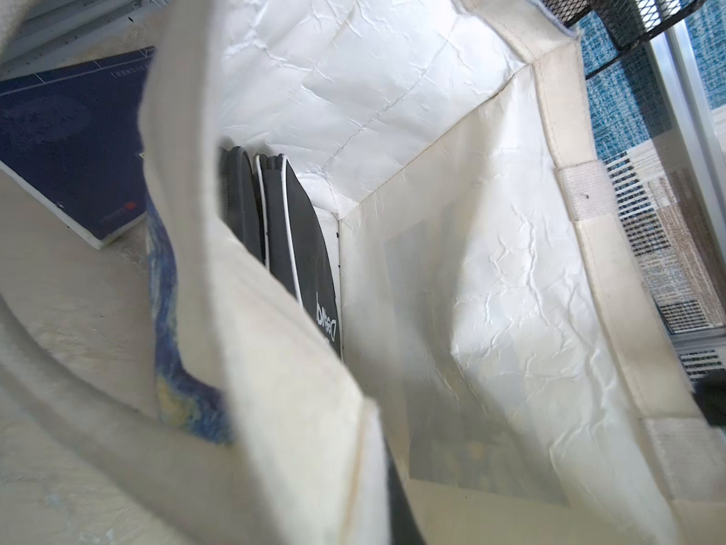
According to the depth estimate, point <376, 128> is 25.8 cm from the camera.
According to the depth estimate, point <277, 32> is 15.8 cm from the camera.
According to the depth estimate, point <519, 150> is 21.6 cm from the camera.
